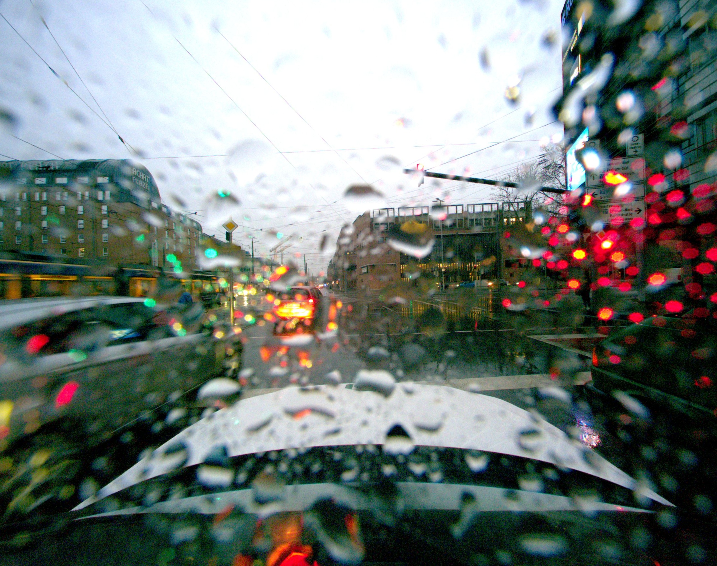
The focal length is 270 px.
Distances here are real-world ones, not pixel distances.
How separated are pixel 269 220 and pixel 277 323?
14.2ft

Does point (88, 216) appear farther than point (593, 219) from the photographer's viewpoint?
Yes

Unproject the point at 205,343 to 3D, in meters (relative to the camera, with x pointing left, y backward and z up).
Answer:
(2.13, -3.61, -0.83)

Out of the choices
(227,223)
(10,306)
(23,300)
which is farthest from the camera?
(227,223)

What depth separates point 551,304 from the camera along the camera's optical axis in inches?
525

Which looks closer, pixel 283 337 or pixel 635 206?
pixel 283 337

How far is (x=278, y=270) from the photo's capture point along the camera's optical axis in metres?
9.56

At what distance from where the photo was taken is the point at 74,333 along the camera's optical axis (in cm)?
237

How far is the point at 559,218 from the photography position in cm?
1292

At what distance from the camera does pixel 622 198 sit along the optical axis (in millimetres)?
11788

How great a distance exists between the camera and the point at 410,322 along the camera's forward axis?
33.5 feet

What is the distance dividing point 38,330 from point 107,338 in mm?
415

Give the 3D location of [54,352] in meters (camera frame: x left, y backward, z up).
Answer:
(2.39, -2.08, -0.55)

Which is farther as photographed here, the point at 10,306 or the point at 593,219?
the point at 593,219

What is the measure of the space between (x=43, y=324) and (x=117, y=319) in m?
0.45

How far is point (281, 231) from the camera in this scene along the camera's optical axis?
37.0ft

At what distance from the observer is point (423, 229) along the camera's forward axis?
6705 cm

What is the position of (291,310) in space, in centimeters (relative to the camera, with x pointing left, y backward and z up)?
(255, -949, -103)

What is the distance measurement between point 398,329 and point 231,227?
7537 mm

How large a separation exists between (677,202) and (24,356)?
58.5 ft

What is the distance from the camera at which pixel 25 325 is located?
1968mm

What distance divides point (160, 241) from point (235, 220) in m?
66.8

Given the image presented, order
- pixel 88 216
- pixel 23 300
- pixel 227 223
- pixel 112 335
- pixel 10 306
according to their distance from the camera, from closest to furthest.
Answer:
pixel 10 306 < pixel 23 300 < pixel 112 335 < pixel 227 223 < pixel 88 216
